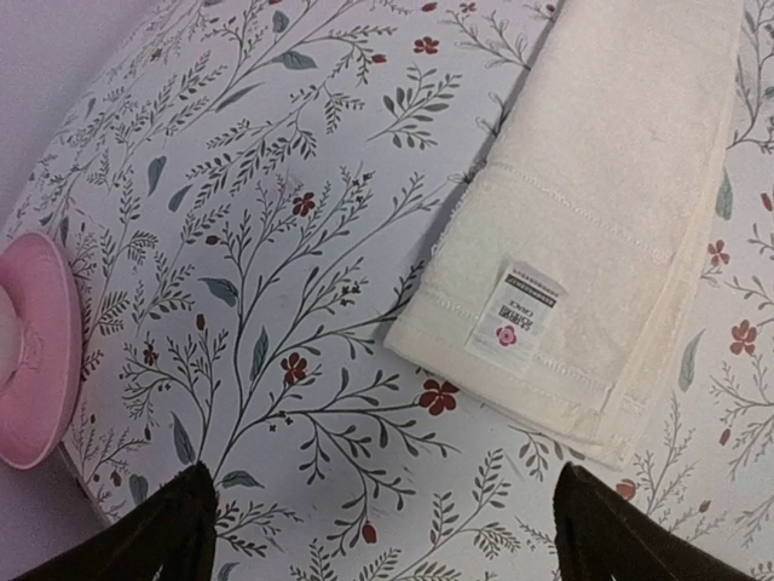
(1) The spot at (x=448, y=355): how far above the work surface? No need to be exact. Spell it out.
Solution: zero millimetres
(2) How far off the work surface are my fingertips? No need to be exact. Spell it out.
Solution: ninety-seven millimetres
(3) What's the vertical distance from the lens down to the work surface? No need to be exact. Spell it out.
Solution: one hundred ninety-six millimetres
